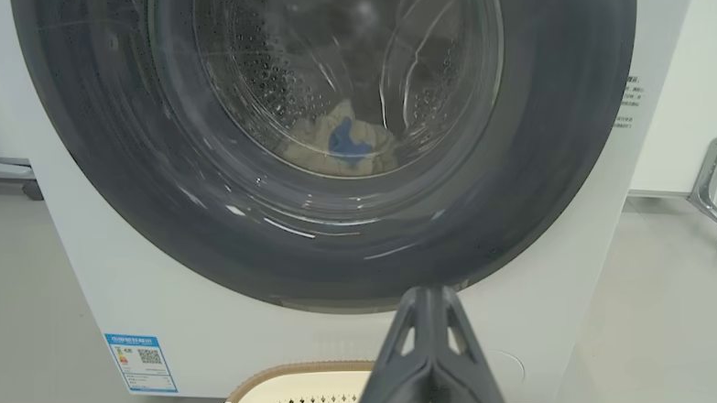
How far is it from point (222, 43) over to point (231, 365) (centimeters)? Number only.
38.9
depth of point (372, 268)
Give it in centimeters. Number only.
45.1
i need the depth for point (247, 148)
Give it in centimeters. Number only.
49.6
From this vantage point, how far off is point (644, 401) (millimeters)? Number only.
603
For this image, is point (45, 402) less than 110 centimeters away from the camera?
yes
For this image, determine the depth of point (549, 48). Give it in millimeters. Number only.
347
